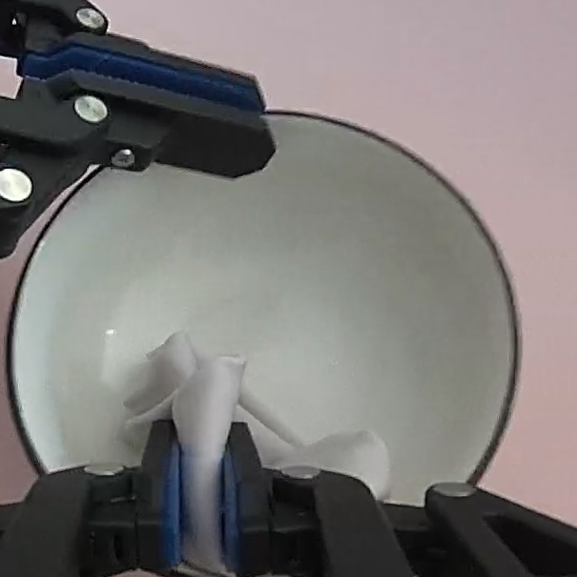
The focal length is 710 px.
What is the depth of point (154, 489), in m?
0.104
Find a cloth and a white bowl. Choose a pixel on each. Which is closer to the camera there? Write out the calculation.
Cloth: at (195, 389), depth ≈ 13.1 cm
White bowl: at (342, 268), depth ≈ 16.6 cm
Compare the depths: 13.1 < 16.6
Closer to the camera: cloth
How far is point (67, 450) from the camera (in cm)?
15.0
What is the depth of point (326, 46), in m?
0.243
